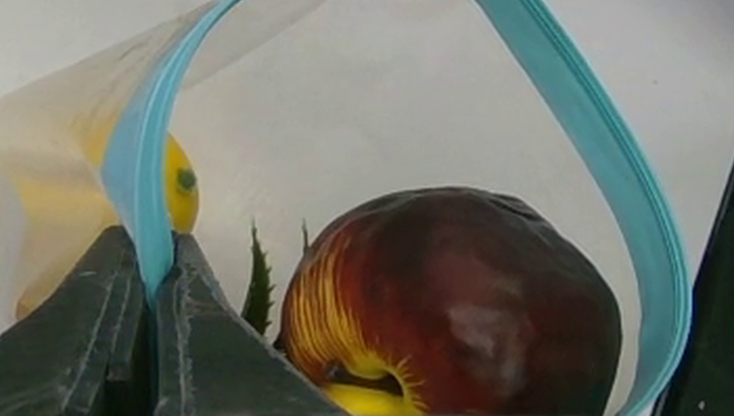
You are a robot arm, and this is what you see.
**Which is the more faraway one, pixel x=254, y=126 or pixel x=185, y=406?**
pixel x=254, y=126

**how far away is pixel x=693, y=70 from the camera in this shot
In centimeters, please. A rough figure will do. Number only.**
54

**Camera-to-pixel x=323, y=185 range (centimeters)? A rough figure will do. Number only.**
43

